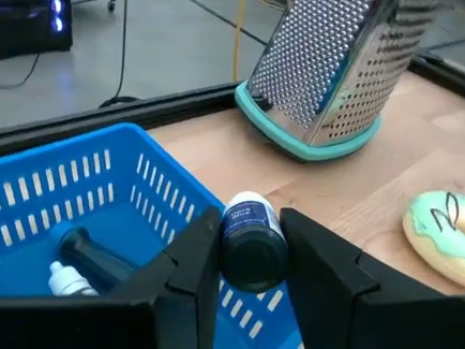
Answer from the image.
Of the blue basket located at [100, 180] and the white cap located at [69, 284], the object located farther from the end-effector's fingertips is the blue basket.
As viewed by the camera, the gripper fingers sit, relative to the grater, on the left.
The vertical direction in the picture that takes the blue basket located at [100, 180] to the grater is up.
